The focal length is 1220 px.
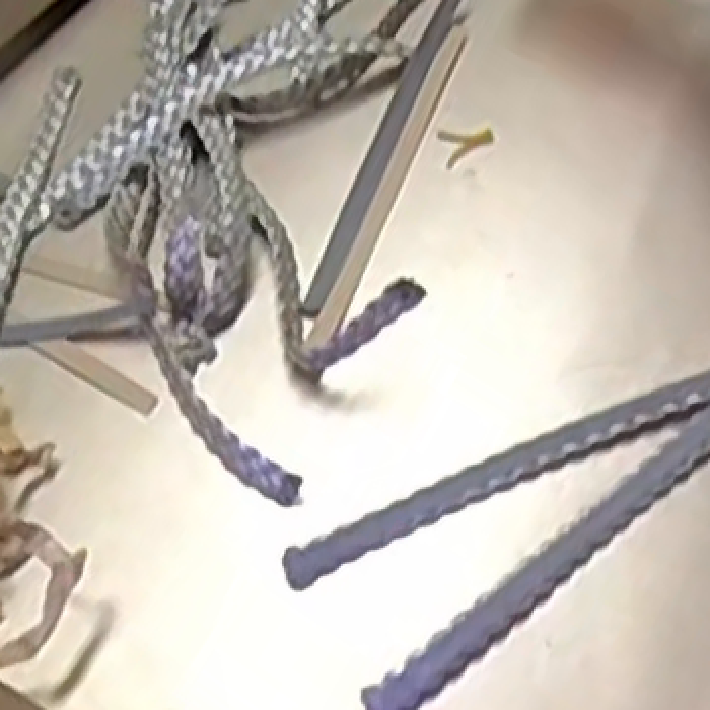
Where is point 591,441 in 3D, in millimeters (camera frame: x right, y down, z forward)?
(81, 29, 426)

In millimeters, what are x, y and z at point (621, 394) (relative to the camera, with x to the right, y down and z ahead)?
(95, 14, 441)

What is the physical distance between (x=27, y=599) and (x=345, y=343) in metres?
0.137

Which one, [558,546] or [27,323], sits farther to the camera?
[27,323]

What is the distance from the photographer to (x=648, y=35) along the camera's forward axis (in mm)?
565

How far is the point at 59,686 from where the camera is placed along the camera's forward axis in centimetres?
39.1

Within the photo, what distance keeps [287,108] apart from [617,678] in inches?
10.53

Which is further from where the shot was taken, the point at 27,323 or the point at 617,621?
the point at 27,323

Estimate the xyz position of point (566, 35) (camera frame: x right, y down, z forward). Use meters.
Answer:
(0.102, -0.153, 0.583)

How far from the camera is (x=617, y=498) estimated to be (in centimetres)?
41.4

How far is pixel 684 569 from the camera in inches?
15.95

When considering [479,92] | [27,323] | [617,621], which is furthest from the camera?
[479,92]

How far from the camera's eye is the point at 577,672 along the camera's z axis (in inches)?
15.12

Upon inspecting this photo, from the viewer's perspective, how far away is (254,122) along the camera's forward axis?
0.517 metres

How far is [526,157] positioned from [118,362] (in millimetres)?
185

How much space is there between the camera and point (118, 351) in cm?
46.2

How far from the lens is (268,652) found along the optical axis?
395mm

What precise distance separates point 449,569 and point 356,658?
42mm

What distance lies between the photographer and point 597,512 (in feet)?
1.348

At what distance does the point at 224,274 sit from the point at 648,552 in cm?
18.1

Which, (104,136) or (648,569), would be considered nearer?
(648,569)

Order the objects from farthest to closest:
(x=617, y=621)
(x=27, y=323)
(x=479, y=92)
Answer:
(x=479, y=92)
(x=27, y=323)
(x=617, y=621)

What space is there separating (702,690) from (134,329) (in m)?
0.236
